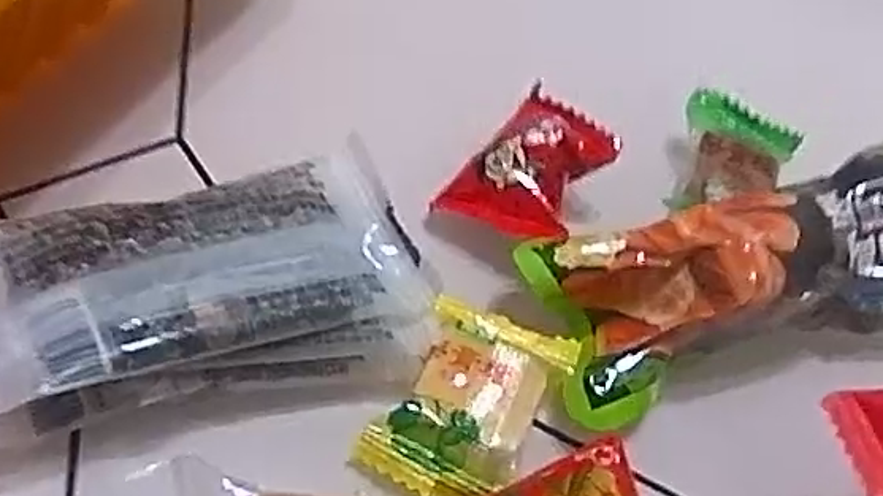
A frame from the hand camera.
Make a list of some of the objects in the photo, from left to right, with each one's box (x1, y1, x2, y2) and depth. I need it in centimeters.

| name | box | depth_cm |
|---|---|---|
| red candy wrapper | [431, 82, 620, 241] | 25.3 |
| green snack package | [669, 87, 801, 209] | 26.8 |

